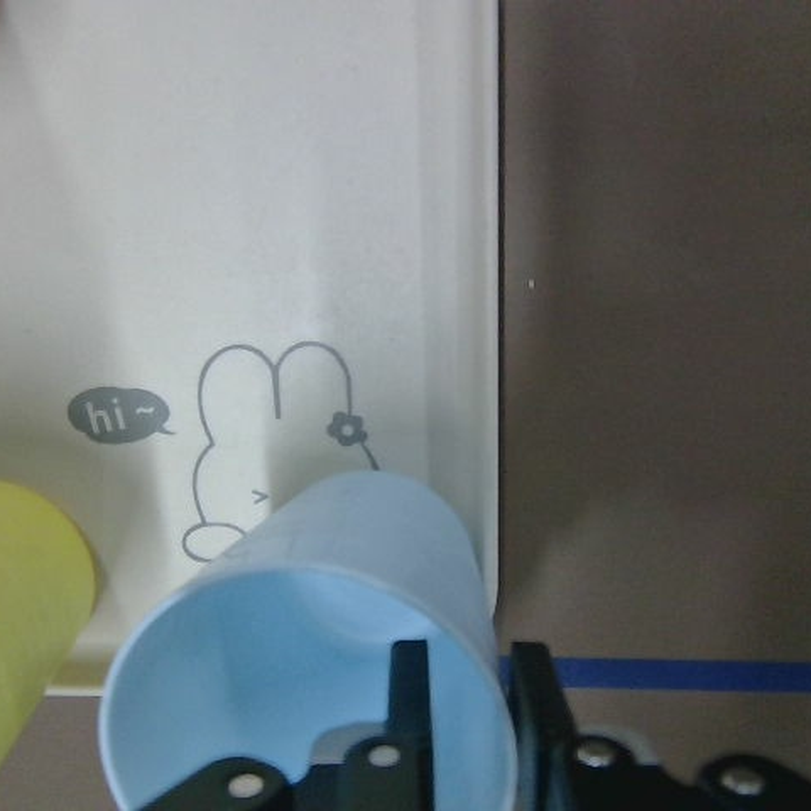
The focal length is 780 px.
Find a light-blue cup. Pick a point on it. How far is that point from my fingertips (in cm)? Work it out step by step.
Where the fingertips would meet: pixel (478, 689), depth ~ 16.0 cm
Light-blue cup: pixel (266, 658), depth ~ 20.0 cm
Ahead = object depth - fingertip depth = 20.0 - 16.0 = 4.0 cm
Right of the fingertips ~ -5.1 cm
Down from the fingertips ~ 0.6 cm
Total distance = sqrt(ahead**2 + right**2 + down**2) = sqrt(4.0**2 + (-5.1)**2 + 0.6**2) = 6.5 cm
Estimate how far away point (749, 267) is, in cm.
19.8
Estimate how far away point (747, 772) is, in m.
0.105
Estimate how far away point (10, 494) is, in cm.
21.4
